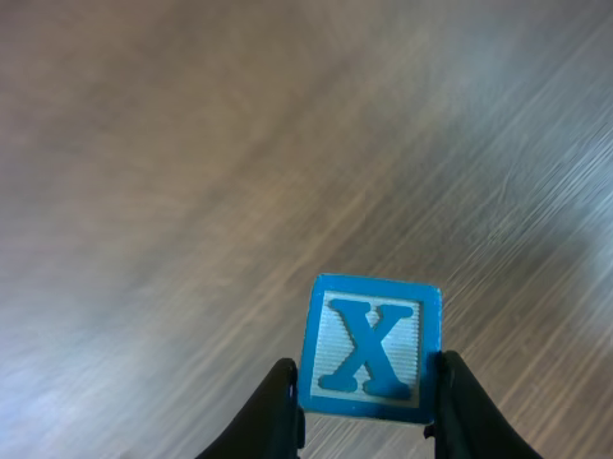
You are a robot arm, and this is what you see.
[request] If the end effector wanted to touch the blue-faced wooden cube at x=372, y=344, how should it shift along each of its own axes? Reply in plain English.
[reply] Approximately 2 mm to the right, 8 mm up and 2 mm forward.
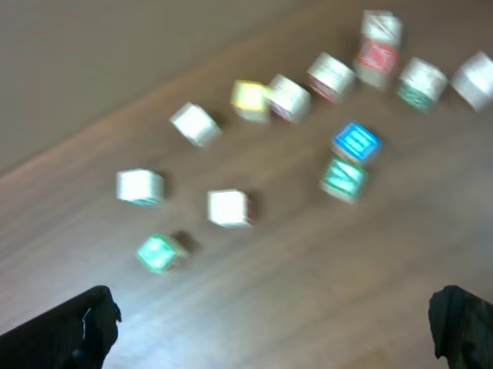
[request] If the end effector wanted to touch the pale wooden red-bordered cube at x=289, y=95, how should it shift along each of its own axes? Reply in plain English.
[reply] Approximately 10 mm to the right, 2 mm up and 287 mm forward.
